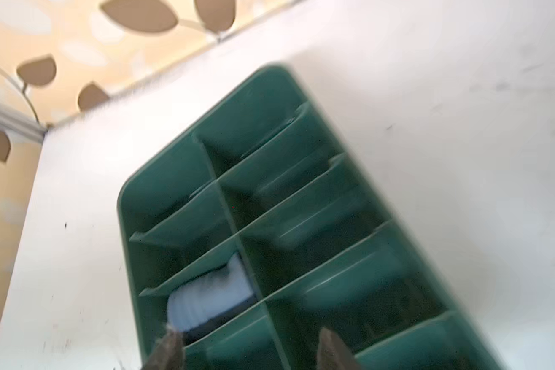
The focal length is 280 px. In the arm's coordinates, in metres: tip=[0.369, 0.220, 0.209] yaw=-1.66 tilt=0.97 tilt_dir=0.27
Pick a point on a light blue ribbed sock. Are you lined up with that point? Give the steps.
Light blue ribbed sock: pixel (207, 295)
Spot straight below the gripper: (349, 329)
Offset right in the picture ≈ -0.121 m
Offset up in the picture ≈ 0.028 m
Picture right, in the arm's axes = (cos(yaw), sin(yaw)) = (cos(-1.66), sin(-1.66)) = (-0.089, -0.996)
Picture up, in the arm's axes = (-sin(yaw), cos(yaw)) = (0.996, -0.089)
Move = offset right * picture right + offset up * picture up = -0.121 * (-0.089, -0.996) + 0.028 * (0.996, -0.089) = (0.039, 0.118) m
Target = tip + move = (0.369, 0.220) + (0.039, 0.118) = (0.408, 0.338) m
Distance to move = sqrt(0.039^2 + 0.118^2) = 0.124 m
Lined up (within 0.02 m)? 0.124 >= 0.02, so no
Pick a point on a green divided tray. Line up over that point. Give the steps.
Green divided tray: pixel (124, 203)
Spot straight below the gripper: (349, 329)
Offset right in the picture ≈ -0.228 m
Offset up in the picture ≈ 0.128 m
Picture right, in the arm's axes = (cos(yaw), sin(yaw)) = (cos(-1.66), sin(-1.66)) = (-0.089, -0.996)
Picture up, in the arm's axes = (-sin(yaw), cos(yaw)) = (0.996, -0.089)
Move = offset right * picture right + offset up * picture up = -0.228 * (-0.089, -0.996) + 0.128 * (0.996, -0.089) = (0.148, 0.216) m
Target = tip + move = (0.369, 0.220) + (0.148, 0.216) = (0.517, 0.436) m
Distance to move = sqrt(0.148^2 + 0.216^2) = 0.262 m
Lined up already (within 0.02 m)? 0.262 >= 0.02, so no
